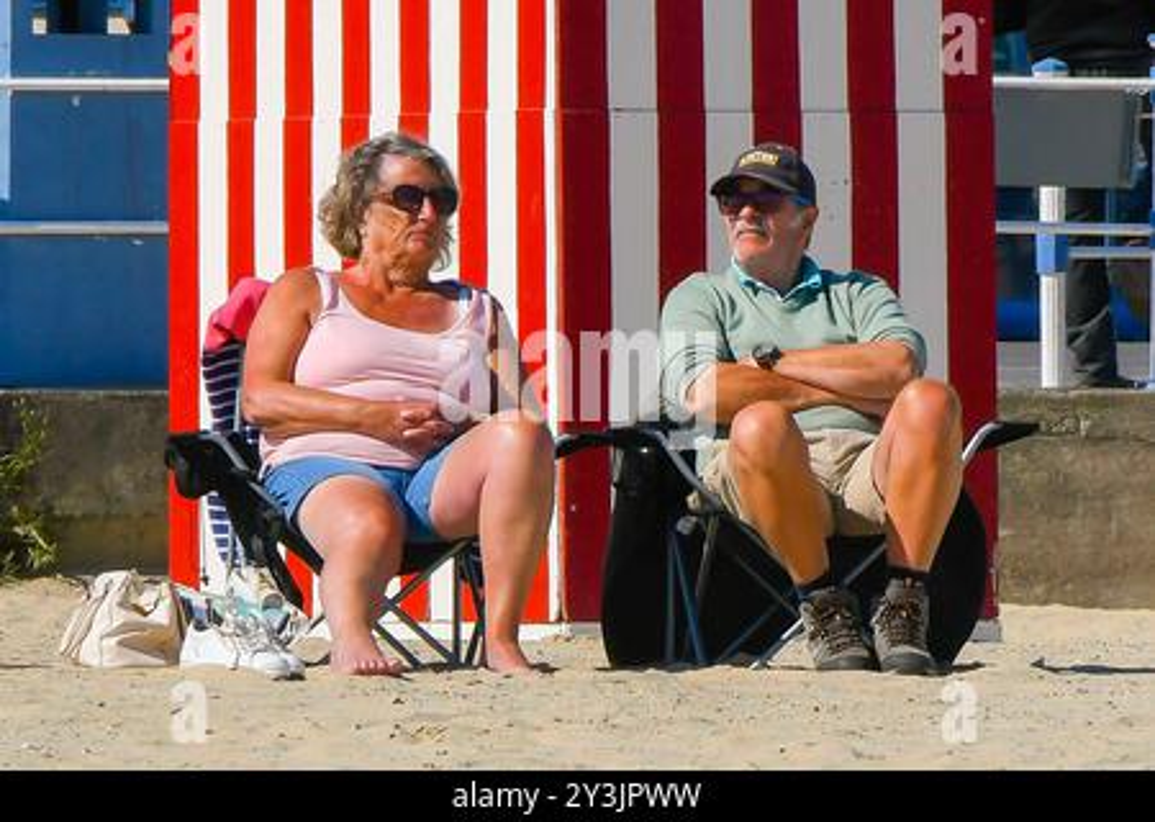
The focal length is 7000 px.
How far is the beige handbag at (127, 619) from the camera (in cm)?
1392.2
